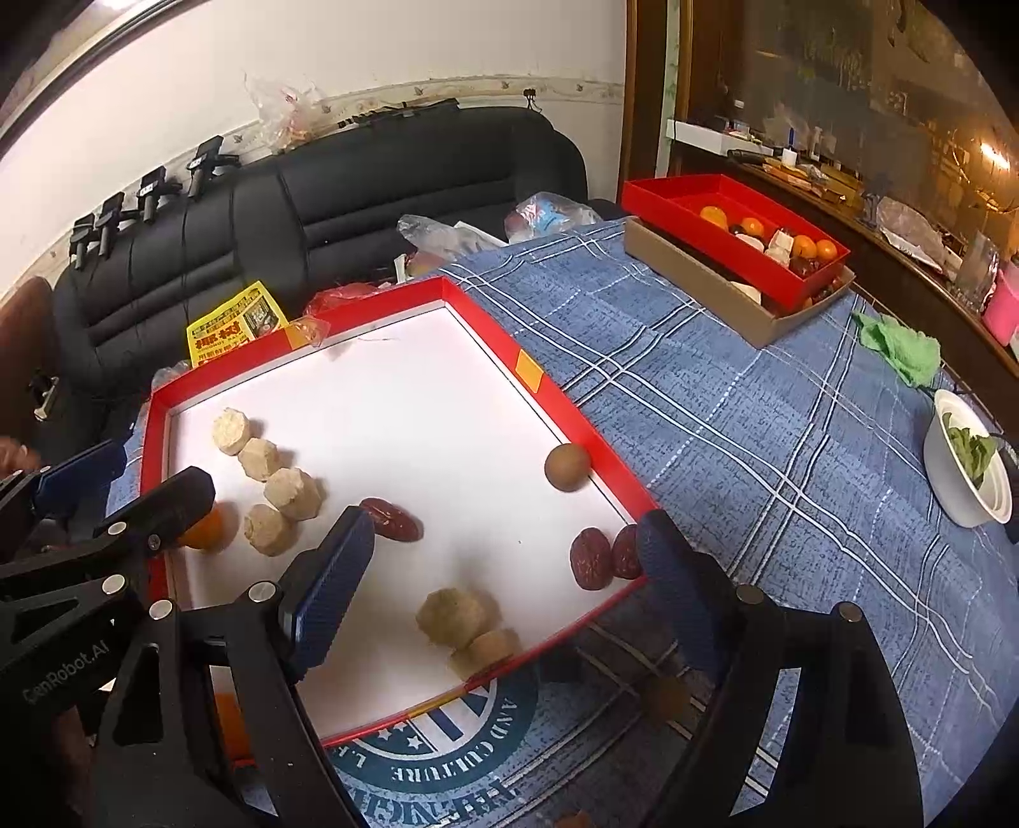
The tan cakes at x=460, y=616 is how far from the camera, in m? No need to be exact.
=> 0.14 metres.
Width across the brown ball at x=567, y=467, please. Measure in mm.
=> 26 millimetres.
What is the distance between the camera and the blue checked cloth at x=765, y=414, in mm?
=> 239 millimetres.
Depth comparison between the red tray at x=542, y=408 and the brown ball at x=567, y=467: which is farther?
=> The red tray.
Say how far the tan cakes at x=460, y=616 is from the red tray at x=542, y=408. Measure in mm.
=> 135 millimetres.
